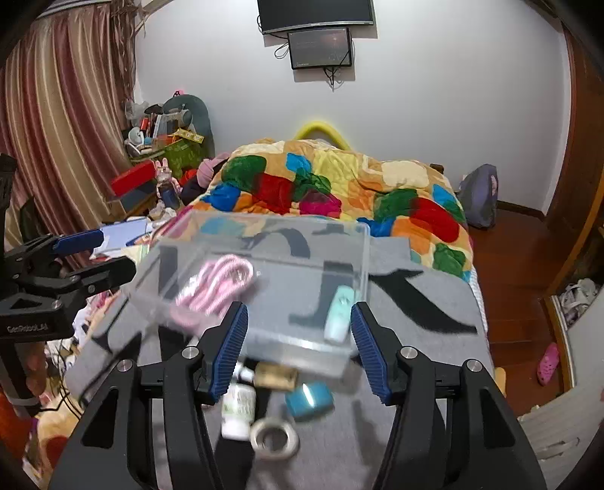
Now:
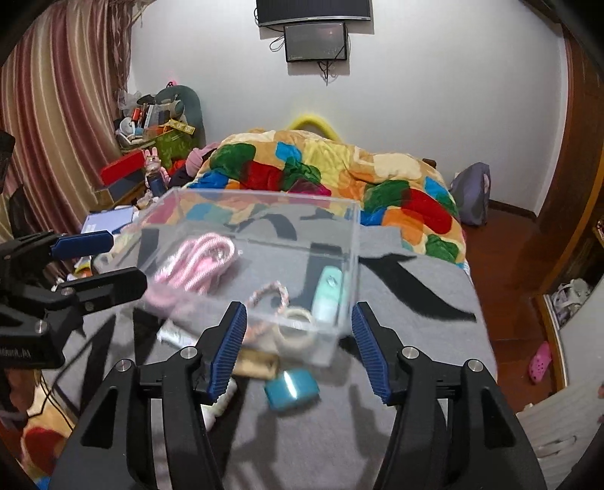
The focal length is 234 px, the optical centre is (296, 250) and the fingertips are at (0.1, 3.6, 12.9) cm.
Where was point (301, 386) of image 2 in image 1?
[317, 396]
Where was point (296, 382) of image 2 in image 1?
[314, 393]
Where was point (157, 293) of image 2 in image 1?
[181, 313]
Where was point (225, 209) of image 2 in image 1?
[239, 222]
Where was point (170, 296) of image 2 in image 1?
[195, 317]
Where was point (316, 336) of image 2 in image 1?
[329, 351]
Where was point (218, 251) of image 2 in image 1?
[237, 273]
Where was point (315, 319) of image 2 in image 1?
[328, 335]
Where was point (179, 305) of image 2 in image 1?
[203, 324]
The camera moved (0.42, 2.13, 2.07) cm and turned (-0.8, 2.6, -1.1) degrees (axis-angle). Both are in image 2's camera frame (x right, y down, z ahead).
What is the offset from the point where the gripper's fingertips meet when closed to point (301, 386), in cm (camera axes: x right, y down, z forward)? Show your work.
In image 1: (317, 396)
Lens distortion: too large to triangulate
Depth ≈ 14.0 cm
Right of the camera ≈ 0.3 cm
Down from the camera ≈ 9.3 cm
From the fingertips = (right, down, depth) − fingertips = (0.3, 9.3, 14.0) − (0.1, 3.6, 12.9) = (0.2, 5.7, 1.1) cm
Between the fingers? no
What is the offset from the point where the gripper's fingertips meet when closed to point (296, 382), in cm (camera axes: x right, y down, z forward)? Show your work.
In image 1: (314, 393)
Lens distortion: too large to triangulate
Depth ≈ 14.1 cm
Right of the camera ≈ 0.0 cm
Down from the camera ≈ 9.0 cm
From the fingertips = (right, down, depth) − fingertips = (0.0, 9.0, 14.1) − (0.1, 3.6, 12.9) = (-0.1, 5.4, 1.2) cm
Between the fingers? no
